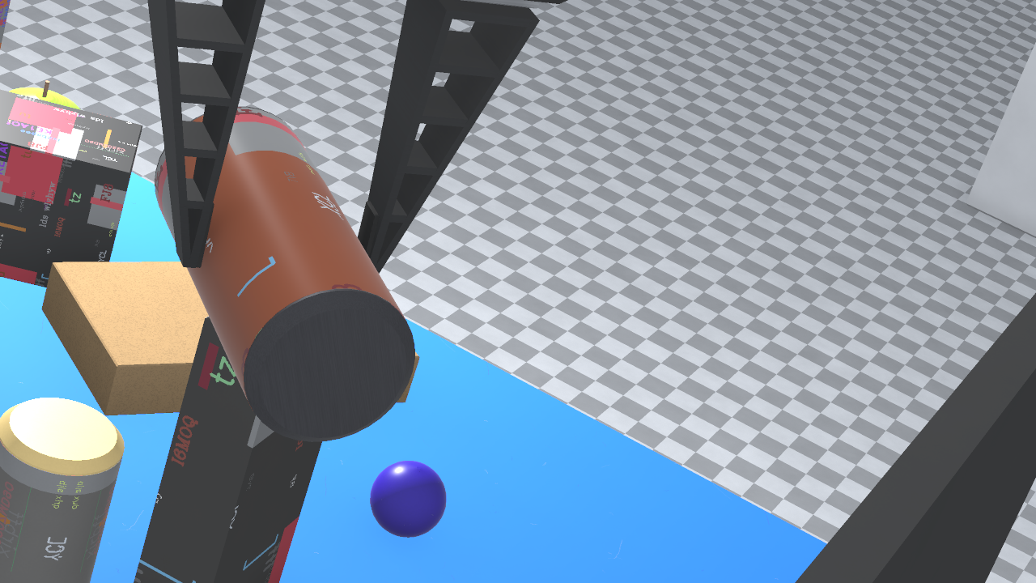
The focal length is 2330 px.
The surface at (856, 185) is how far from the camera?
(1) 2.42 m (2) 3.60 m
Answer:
(2)
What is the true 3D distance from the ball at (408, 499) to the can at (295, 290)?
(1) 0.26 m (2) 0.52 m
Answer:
(2)
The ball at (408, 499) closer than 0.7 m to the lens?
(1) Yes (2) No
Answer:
(2)
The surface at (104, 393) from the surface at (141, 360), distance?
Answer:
0.03 m
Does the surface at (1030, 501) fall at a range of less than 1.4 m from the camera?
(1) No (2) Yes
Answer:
(1)
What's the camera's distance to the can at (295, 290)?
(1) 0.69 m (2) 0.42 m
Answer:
(1)
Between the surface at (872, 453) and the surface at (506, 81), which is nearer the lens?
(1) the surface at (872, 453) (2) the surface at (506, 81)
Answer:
(1)
